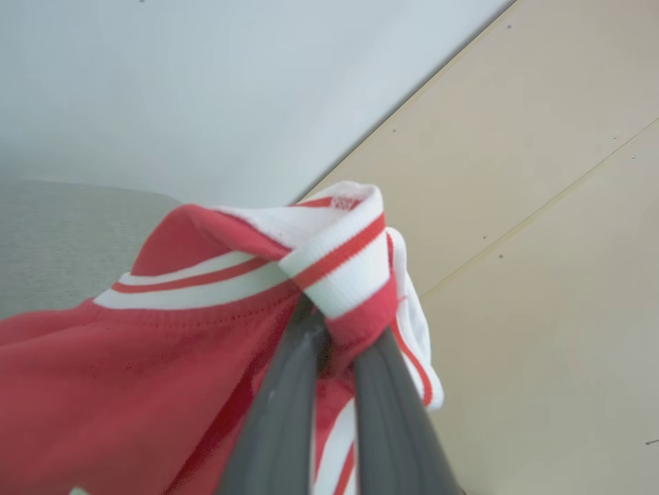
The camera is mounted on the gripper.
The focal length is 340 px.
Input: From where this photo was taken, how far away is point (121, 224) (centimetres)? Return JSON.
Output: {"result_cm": 41.7}
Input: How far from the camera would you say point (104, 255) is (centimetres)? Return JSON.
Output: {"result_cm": 36.1}
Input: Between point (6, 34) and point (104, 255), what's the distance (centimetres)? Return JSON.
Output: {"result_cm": 31.6}
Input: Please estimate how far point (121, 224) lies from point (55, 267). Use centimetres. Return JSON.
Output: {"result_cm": 12.2}
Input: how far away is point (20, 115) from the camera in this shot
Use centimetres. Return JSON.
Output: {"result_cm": 47.3}
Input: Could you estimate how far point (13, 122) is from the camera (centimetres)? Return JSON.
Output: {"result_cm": 47.4}
